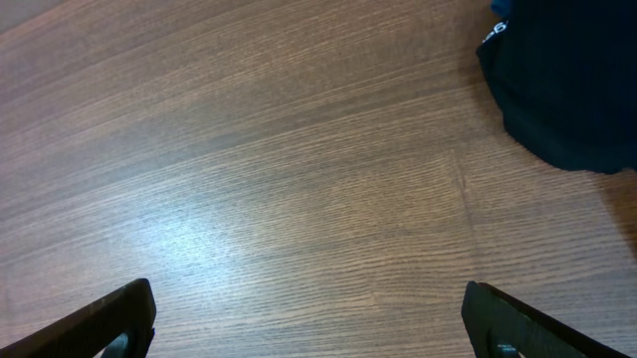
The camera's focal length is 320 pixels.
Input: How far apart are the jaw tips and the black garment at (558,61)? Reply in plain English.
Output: Around 21.5 centimetres, I'd say.
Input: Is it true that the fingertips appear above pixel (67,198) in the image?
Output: No.
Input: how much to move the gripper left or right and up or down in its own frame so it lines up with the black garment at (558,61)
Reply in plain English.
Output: Move the gripper 15.2 centimetres to the right and 5.5 centimetres up.
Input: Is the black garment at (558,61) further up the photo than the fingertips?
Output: Yes.
